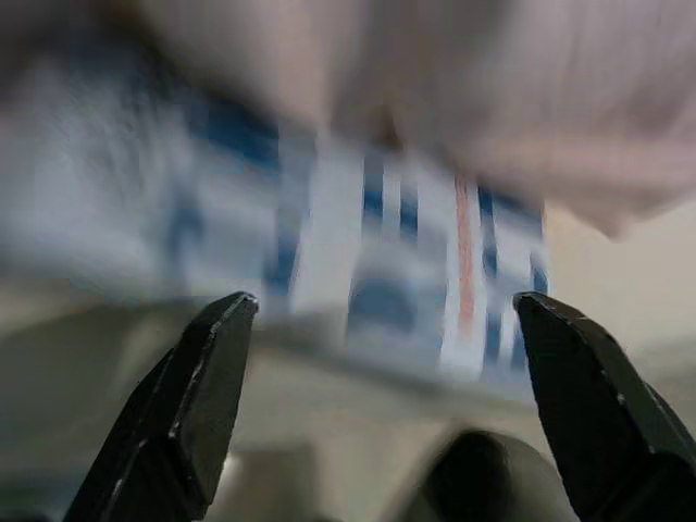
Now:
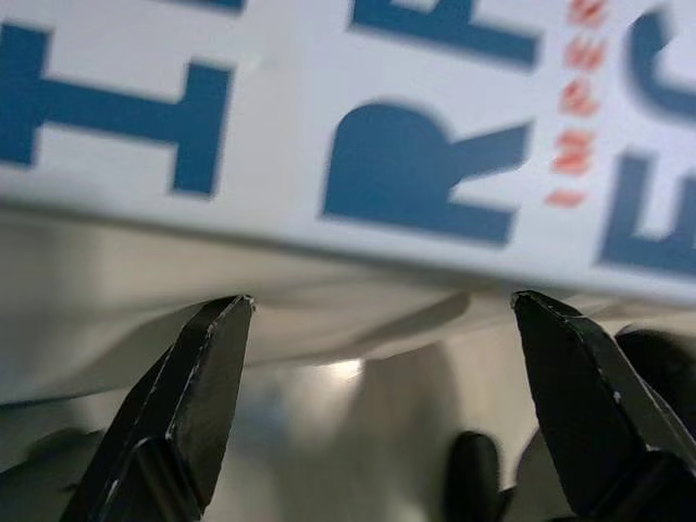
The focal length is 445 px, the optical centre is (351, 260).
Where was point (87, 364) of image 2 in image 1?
hidden
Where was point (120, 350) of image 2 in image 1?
hidden
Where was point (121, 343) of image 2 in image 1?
hidden
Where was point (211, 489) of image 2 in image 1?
on the gripper
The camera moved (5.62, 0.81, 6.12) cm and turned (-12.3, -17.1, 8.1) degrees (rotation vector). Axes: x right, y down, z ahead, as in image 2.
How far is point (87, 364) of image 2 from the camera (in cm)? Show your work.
Same point in image 1: hidden, so can't triangulate
Estimated depth ≈ 12.7 cm
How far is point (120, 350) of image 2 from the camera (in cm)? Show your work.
Same point in image 1: hidden, so can't triangulate
Estimated depth ≈ 12.0 cm
